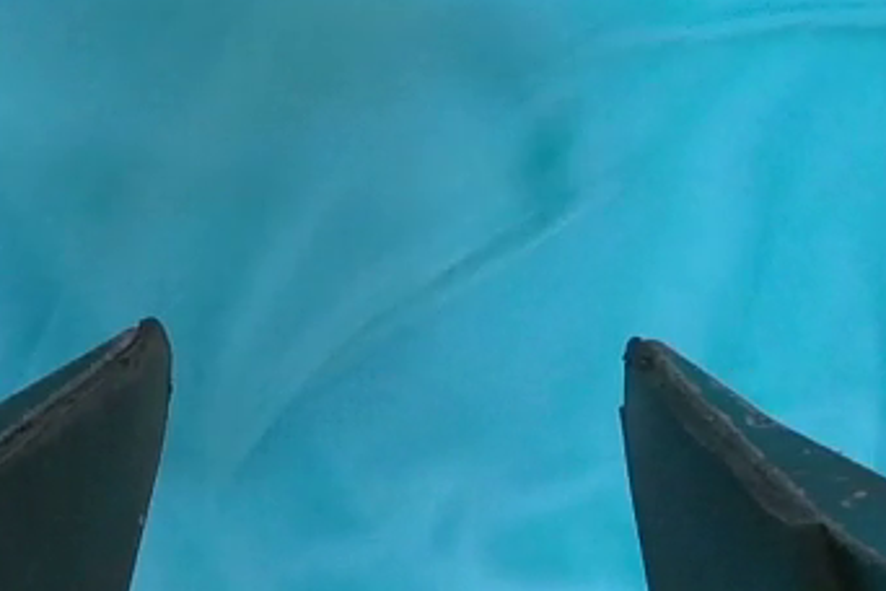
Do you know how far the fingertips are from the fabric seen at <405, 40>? 130 millimeters
